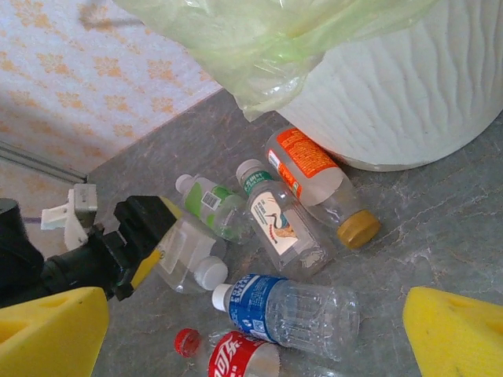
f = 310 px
Exercise: find the lateral displacement from the fingertips to the blue bottle located at column 283, row 306.

Looks like 1.0 in right.

Teleop check: in the wrist view, should I jog up or down to line up with the blue bottle located at column 283, row 306, and how far?

6.0 in down relative to the gripper axis.

how far ahead along the gripper direction is the blue bottle located at column 283, row 306

Approx. 5.4 in.

